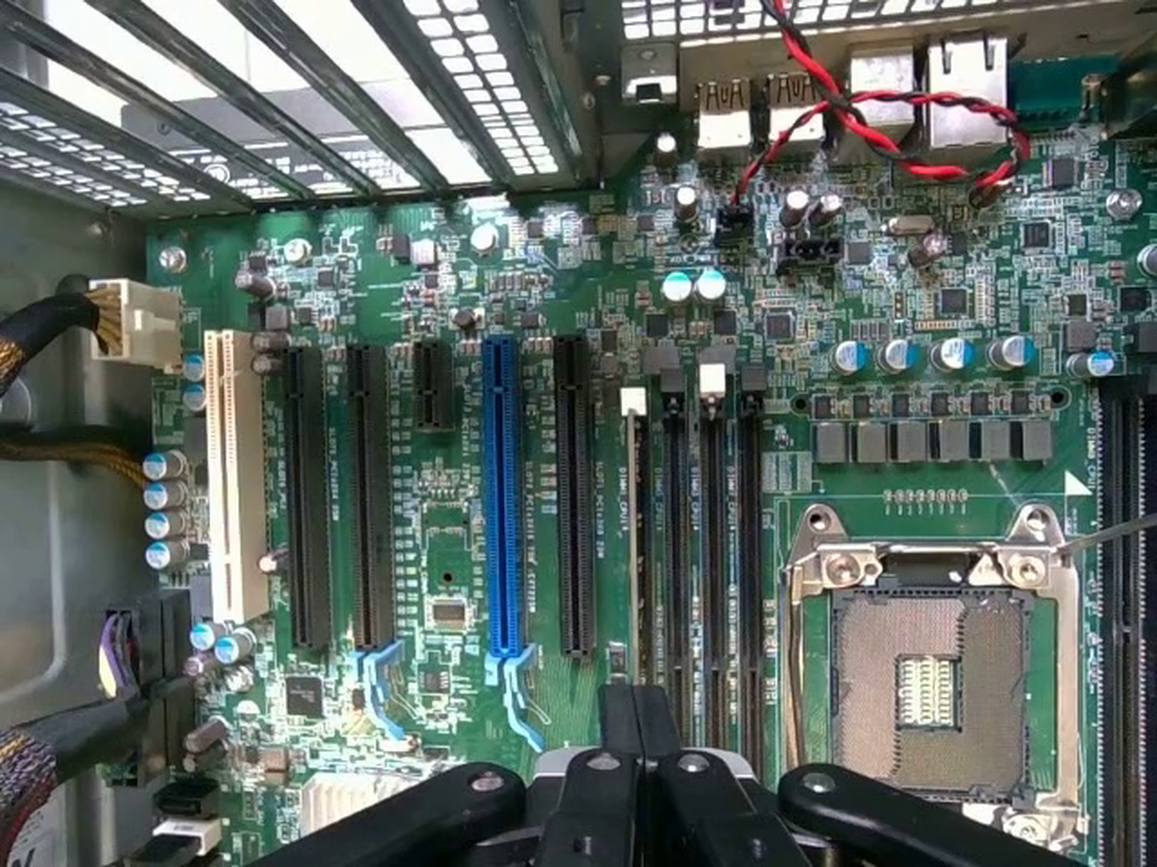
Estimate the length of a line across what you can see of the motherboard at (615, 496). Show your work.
Physical size ≈ 27.0 cm
Edges: (155, 496), (1104, 498)
Size in the image = √((1104 - 155)² + (498 - 496)²) = 949 px
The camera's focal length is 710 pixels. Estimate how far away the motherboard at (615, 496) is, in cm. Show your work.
Distance = focal length × physical size / size in the image = 710 × 27.0 / 949 = 20.2 cm
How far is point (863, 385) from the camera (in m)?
0.194
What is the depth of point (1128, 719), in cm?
18.4
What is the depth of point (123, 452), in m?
0.215
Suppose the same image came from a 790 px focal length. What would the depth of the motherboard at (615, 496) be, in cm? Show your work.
Distance = focal length × physical size / size in the image = 790 × 27.0 / 949 = 22.5 cm
